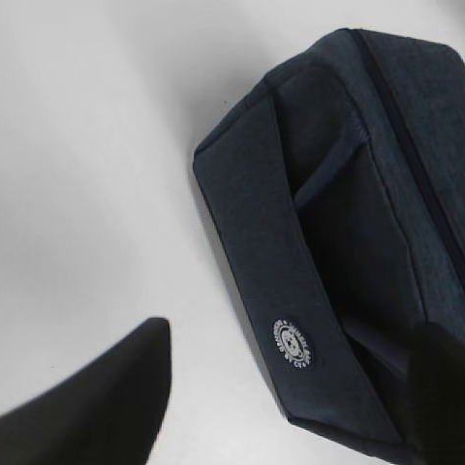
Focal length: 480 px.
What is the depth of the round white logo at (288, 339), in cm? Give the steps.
Actual size ~ 3.9 cm
Endpoints: (275, 321), (308, 365)
Apparent size = sqrt((308 - 275)**2 + (365 - 321)**2) = 55 px
Depth = focal length * actual size / apparent size = 480 * 3.9 / 55 = 34.0 cm
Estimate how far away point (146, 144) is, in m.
0.395
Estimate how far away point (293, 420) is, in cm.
37.6
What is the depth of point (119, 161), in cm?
38.5
